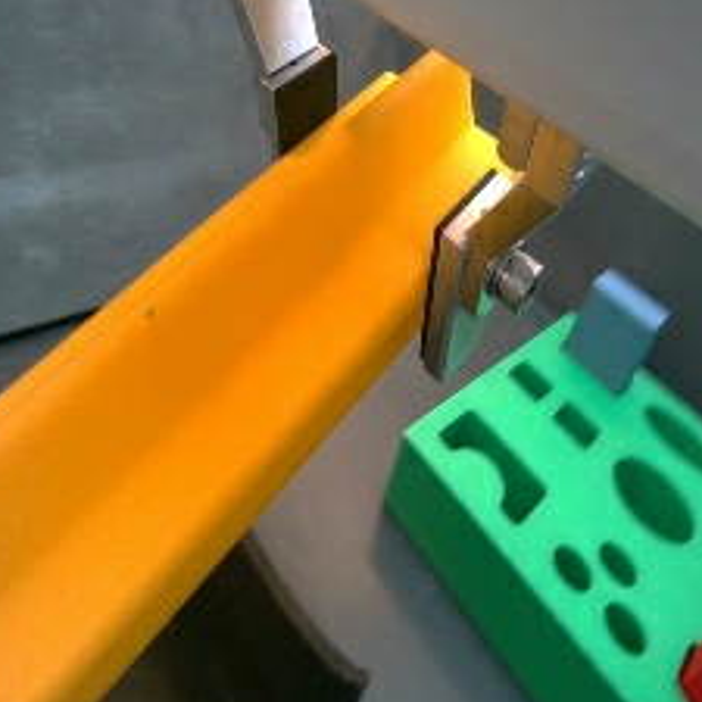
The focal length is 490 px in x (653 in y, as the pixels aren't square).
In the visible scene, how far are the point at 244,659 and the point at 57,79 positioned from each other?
342mm

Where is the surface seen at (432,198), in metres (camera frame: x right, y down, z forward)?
(0.022, -0.031, 0.132)

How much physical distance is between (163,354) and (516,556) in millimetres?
219

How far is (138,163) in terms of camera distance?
1.297 feet

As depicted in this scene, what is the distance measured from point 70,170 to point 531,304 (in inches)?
17.68

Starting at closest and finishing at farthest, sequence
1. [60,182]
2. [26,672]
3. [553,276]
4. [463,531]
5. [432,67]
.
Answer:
[26,672], [432,67], [463,531], [60,182], [553,276]

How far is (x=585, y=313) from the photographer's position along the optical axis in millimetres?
375

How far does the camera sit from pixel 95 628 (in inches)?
3.40

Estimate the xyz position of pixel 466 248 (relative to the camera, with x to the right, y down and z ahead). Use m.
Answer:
(0.025, -0.017, 0.105)

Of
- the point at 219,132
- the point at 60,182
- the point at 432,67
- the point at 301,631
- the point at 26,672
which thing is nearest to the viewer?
the point at 26,672

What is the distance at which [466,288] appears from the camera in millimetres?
111

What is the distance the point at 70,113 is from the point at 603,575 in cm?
43.1

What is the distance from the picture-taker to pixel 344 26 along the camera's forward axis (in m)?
0.56

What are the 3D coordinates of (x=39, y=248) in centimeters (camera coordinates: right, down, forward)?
(-22.2, -5.5, 34.4)

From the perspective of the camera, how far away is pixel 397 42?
2.020 ft

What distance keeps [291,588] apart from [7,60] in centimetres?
34.1

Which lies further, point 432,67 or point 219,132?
point 219,132

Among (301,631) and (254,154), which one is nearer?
(301,631)

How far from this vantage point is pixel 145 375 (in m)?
0.10

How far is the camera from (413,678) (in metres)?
0.26

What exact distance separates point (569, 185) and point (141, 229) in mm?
369

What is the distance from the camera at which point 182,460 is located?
0.321 ft
